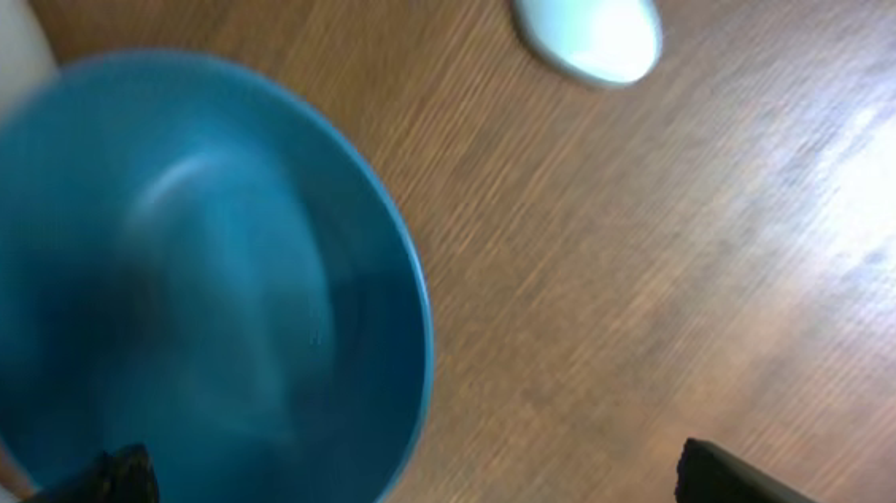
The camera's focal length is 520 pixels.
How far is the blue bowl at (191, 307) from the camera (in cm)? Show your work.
Physical span ≈ 15.6 cm
Opposite edges: (105, 449), (315, 113)
Apparent span = sqrt((315 - 105)^2 + (449 - 113)^2) = 396 px
Distance from the camera = focal length * physical span / apparent span = 520 * 15.6 / 396 = 20.5 cm
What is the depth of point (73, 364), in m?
0.205
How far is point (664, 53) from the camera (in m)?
0.177
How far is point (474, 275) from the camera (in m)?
0.204
